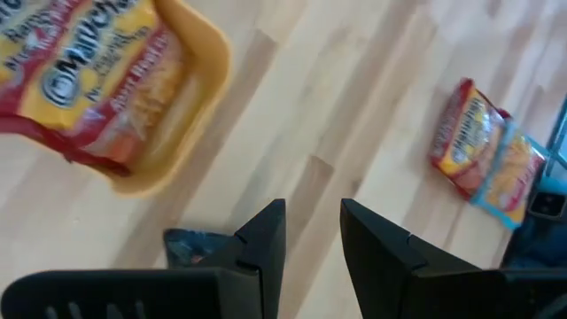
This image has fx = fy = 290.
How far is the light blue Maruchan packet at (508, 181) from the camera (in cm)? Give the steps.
Real size ≈ 12.9 cm
Edges: (494, 214), (529, 138)
Size in the image = sqrt((529 - 494)^2 + (214 - 138)^2) = 84 px
Distance from the camera = focal length * real size / size in the image = 290 * 12.9 / 84 = 44.5 cm
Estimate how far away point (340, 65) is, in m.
0.351
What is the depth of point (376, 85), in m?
0.371
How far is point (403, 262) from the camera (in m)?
0.060
